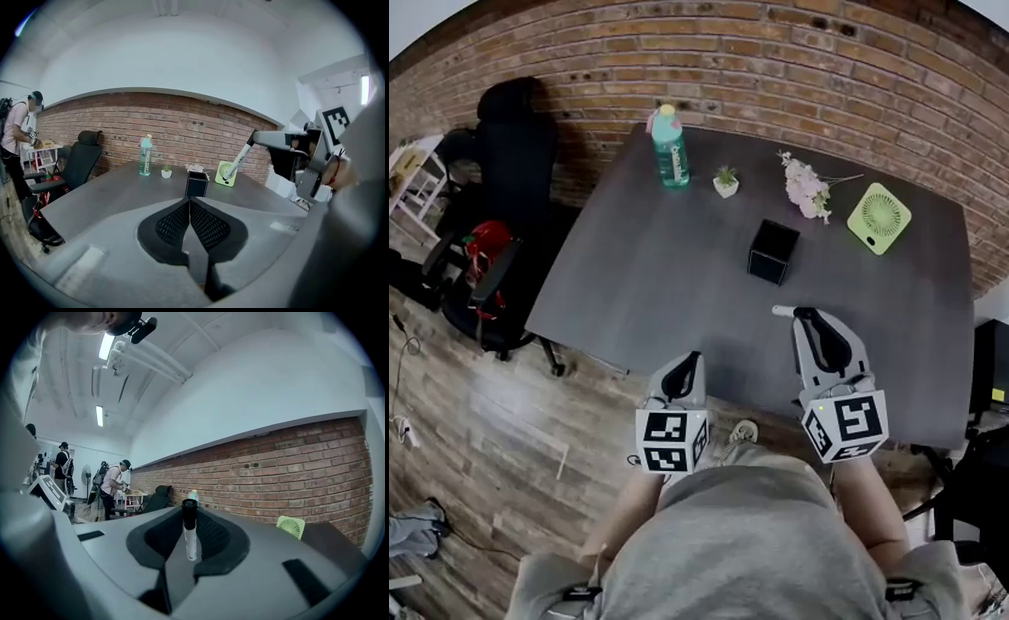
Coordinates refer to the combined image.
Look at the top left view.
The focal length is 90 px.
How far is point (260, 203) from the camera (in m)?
0.40
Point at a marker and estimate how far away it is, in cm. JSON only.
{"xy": [237, 160], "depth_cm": 19.6}
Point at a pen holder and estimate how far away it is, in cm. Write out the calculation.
Position in the image: (197, 183)
Endpoints: (186, 183), (207, 186)
Span in the image = √((207 − 186)² + (186 − 183)²) = 21 px
Real span ≈ 9.1 cm
Distance from the camera = focal length × real span / span in the image = 90 × 9.1 / 21 = 39.0 cm
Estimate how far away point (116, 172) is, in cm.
49.7
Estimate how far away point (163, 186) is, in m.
0.48
